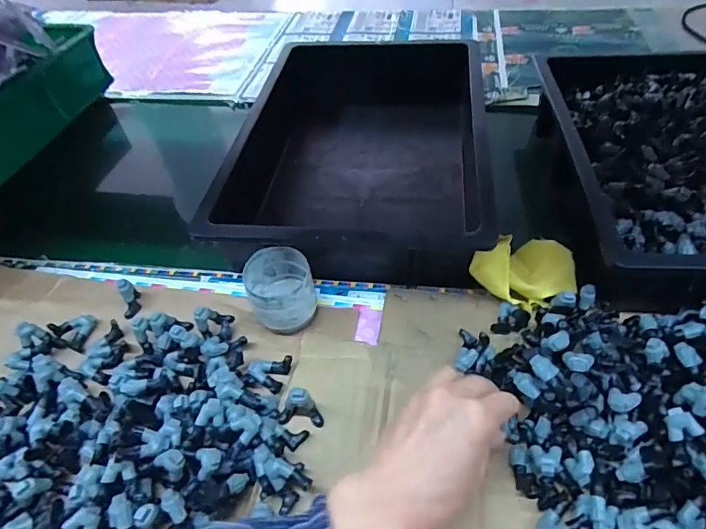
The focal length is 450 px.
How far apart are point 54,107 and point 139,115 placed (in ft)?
1.029

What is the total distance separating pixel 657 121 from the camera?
0.554 metres

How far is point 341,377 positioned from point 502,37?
2.636 ft

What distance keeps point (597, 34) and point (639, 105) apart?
1.311 ft

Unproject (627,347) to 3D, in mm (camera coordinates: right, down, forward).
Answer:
(245, 74, 390)

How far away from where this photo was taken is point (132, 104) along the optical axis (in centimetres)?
87.7

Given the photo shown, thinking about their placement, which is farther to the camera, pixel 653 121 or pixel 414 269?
pixel 653 121

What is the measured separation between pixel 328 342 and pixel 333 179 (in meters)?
0.272

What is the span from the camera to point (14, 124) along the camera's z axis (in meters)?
0.532

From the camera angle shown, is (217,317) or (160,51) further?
(160,51)

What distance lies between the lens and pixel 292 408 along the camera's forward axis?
0.396 meters

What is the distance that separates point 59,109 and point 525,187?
2.177 ft

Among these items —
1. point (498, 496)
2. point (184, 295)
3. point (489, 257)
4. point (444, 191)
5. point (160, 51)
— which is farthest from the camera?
point (160, 51)

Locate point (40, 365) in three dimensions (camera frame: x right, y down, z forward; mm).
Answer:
(-291, 95, 440)

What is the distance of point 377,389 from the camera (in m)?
0.414

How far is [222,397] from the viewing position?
0.398 metres

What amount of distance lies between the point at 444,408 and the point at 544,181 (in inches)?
17.24

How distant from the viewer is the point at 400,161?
0.653m

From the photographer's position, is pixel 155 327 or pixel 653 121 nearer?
pixel 155 327

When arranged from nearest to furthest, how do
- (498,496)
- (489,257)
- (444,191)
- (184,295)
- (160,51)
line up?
1. (498,496)
2. (489,257)
3. (184,295)
4. (444,191)
5. (160,51)

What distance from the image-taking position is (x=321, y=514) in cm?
27.1

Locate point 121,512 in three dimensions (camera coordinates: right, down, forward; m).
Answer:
(-0.165, 0.177, 0.333)

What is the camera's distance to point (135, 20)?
3.721 feet
